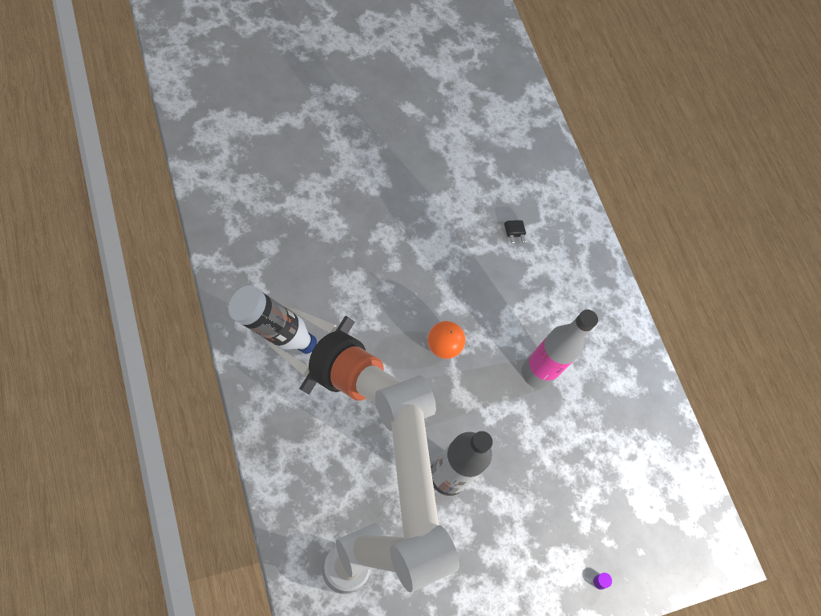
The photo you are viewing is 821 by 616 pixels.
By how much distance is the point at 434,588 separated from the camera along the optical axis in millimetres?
1372

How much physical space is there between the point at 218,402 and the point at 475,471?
117.1cm

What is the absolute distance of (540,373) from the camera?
151.2 cm

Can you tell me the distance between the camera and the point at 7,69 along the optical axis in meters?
2.62

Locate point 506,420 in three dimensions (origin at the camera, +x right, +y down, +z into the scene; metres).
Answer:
(0.165, 0.193, 1.522)

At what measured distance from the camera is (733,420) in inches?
104.35

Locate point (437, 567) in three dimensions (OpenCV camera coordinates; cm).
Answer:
(2.9, 27.8, 94.8)

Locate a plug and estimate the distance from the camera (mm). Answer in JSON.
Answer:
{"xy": [515, 229], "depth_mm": 1679}

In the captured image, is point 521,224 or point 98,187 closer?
point 98,187

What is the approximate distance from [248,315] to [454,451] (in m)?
0.37

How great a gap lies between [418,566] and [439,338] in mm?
605

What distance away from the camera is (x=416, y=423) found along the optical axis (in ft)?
3.48

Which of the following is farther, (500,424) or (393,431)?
(500,424)

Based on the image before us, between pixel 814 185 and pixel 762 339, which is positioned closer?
pixel 762 339

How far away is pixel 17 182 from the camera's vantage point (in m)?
2.47

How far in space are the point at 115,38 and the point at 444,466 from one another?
2.01 meters

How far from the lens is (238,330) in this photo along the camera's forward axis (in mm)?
1485

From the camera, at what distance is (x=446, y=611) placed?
1360mm
